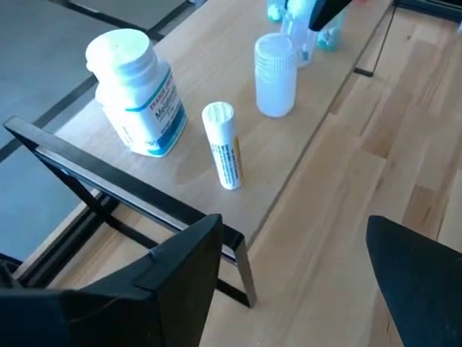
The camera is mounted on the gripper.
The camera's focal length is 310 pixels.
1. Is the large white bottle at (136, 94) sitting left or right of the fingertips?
left
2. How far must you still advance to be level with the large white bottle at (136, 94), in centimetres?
about 10.3 cm
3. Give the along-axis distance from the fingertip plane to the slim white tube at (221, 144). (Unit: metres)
about 0.082 m
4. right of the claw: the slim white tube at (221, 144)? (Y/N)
N
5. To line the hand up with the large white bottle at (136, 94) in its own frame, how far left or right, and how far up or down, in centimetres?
9.6 cm left, 3.7 cm up
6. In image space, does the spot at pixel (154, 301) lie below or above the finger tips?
below
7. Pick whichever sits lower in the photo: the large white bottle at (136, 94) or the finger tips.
the finger tips
